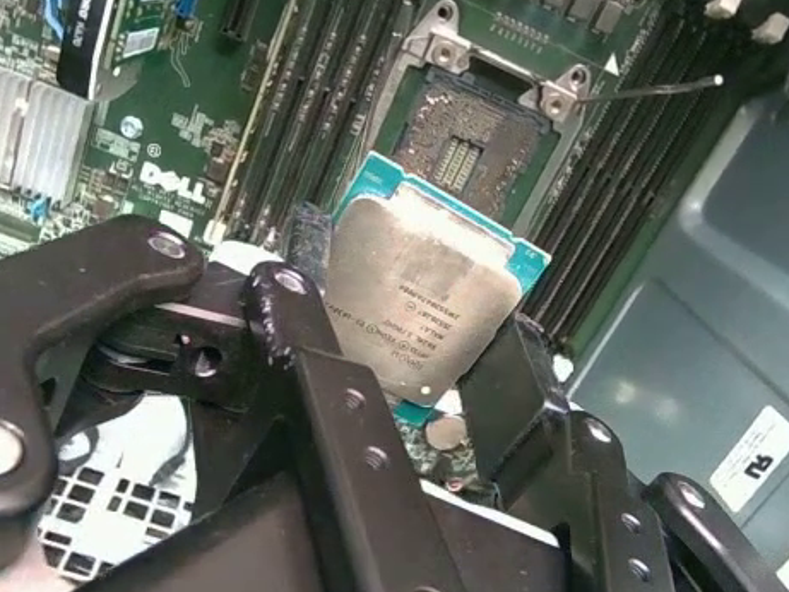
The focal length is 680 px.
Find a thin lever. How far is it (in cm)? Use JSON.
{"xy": [656, 89], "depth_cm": 25.6}
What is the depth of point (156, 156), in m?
0.265
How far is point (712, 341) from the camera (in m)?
0.234
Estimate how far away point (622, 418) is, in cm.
26.8
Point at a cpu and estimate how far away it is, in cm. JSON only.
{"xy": [427, 308], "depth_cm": 14.5}
